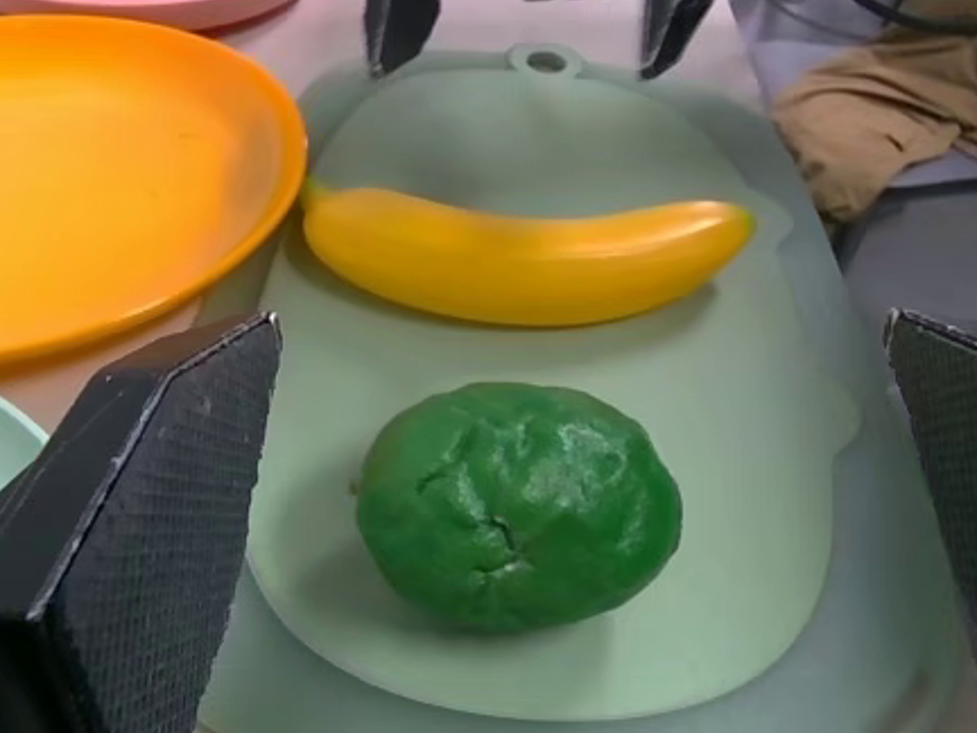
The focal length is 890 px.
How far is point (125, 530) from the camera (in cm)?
6.5
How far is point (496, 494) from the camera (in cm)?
17.5
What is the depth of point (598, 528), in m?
0.177
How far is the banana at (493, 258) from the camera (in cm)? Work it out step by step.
Real size: about 13.1 cm
Endpoints: (312, 250), (719, 268)
Size in the image = sqrt((719 - 312)^2 + (268 - 250)^2) = 407 px
Distance from the camera = focal length * real size / size in the image = 890 * 13.1 / 407 = 28.6 cm
